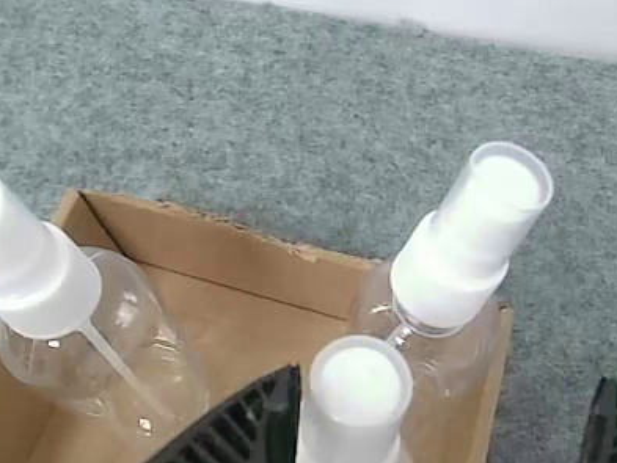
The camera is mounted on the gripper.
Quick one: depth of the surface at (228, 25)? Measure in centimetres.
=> 37.1 centimetres
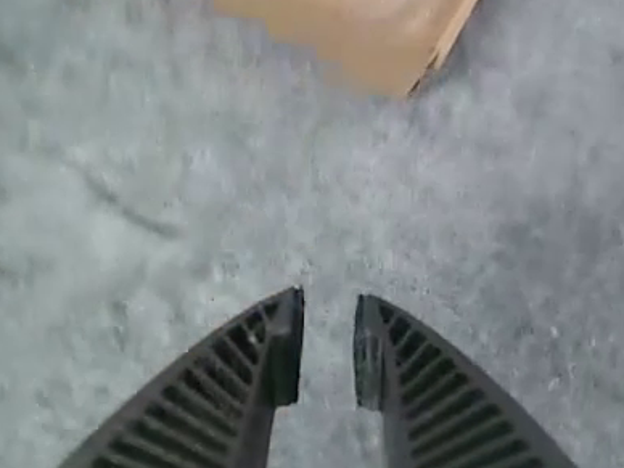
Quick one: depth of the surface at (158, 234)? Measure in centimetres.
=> 29.6 centimetres
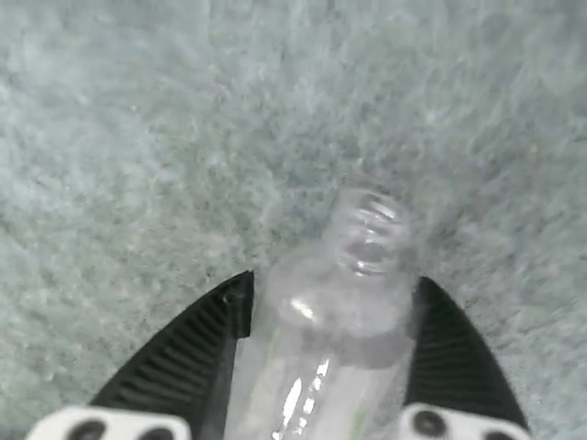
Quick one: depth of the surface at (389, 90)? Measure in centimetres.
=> 11.2 centimetres
